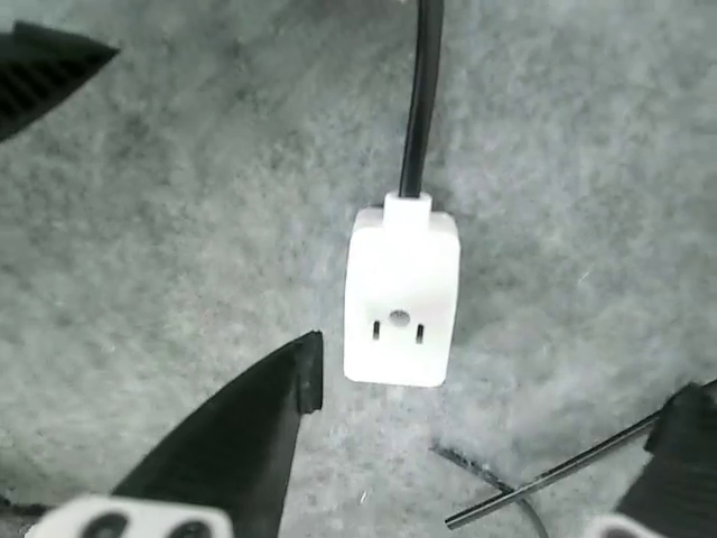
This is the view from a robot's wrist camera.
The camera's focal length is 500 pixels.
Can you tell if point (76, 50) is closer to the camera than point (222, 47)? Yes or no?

Yes.

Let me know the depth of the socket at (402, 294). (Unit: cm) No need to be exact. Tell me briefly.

Looks like 13 cm.

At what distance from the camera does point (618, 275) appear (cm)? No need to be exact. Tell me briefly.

15 cm from the camera.

